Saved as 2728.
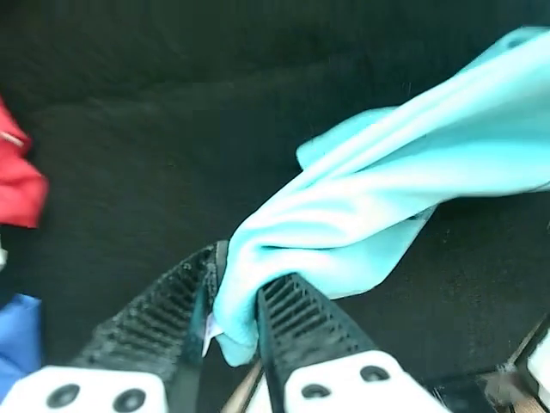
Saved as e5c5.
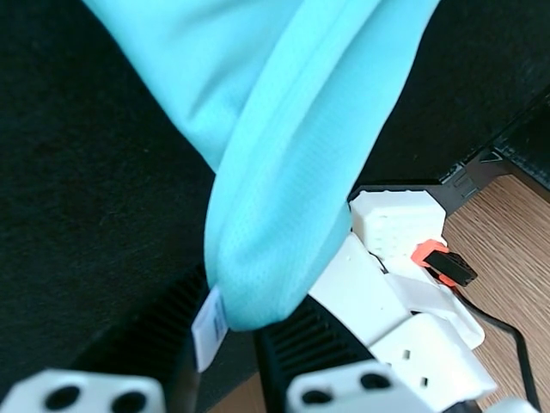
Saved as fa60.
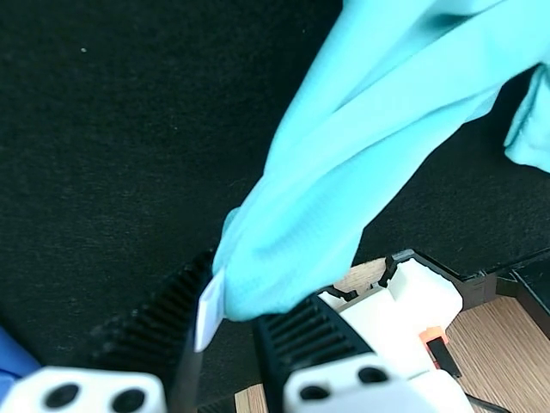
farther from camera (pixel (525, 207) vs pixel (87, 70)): pixel (525, 207)
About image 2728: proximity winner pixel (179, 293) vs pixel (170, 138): pixel (179, 293)
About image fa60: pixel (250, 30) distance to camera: 5.4 inches
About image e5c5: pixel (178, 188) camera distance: 6.6 inches
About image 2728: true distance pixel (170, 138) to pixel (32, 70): 3.5 inches
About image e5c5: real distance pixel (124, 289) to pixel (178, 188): 2.6 inches
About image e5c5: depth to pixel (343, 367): 3.2 inches
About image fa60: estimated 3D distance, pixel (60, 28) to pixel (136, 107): 1.3 inches
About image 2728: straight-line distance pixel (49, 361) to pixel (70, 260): 3.4 inches
